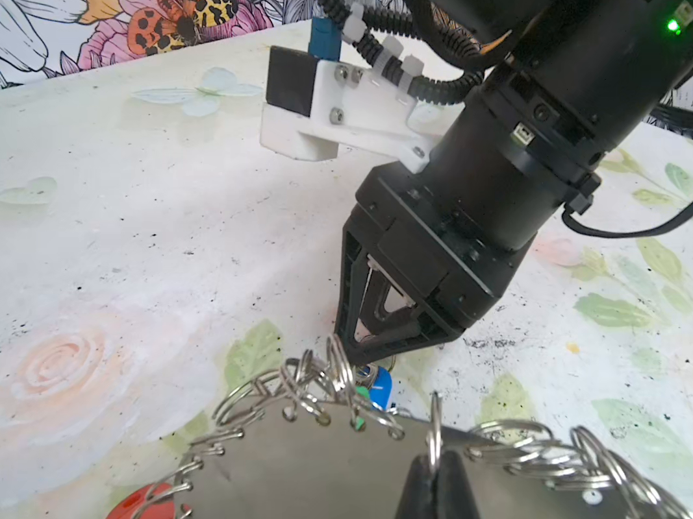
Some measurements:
Query: What depth would a depth sensor at the camera report for point (441, 331)?
Result: 17.8 centimeters
Query: Estimate the camera's range to point (591, 354).
Result: 24.6 centimeters
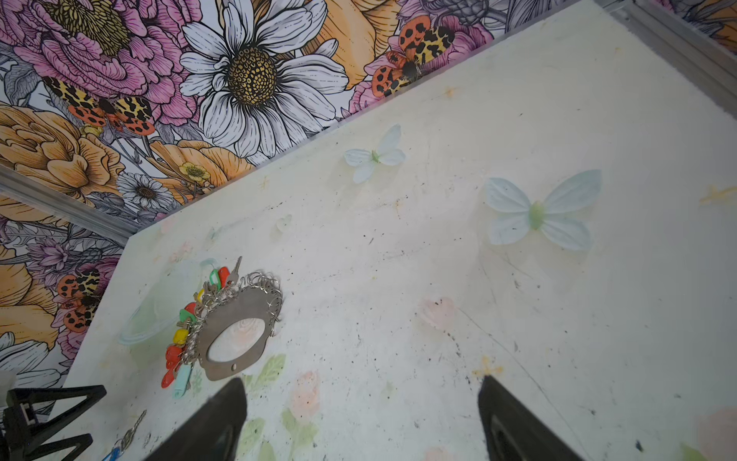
Query: What depth would a depth sensor at the camera report for point (291, 245)?
Result: 41.8 centimeters
Query: Estimate the camera's range to point (603, 418).
Result: 18.7 centimeters
